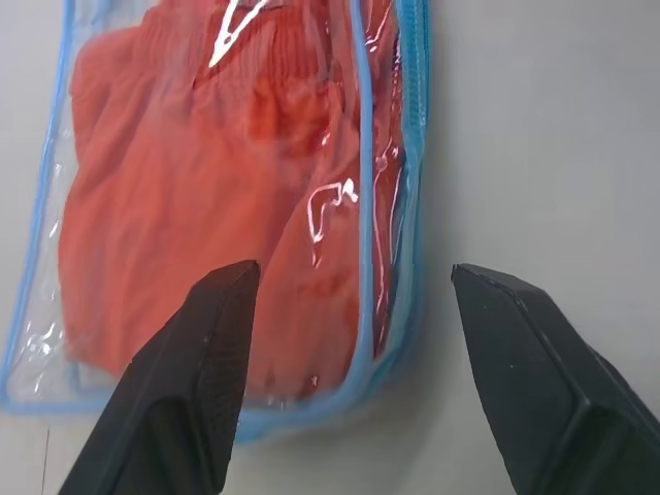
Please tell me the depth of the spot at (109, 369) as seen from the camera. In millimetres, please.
156 mm
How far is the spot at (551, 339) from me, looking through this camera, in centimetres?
6 cm
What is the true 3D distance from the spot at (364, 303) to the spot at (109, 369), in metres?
0.11 m
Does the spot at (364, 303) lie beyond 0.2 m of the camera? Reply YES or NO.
NO
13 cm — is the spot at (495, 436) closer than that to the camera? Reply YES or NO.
YES
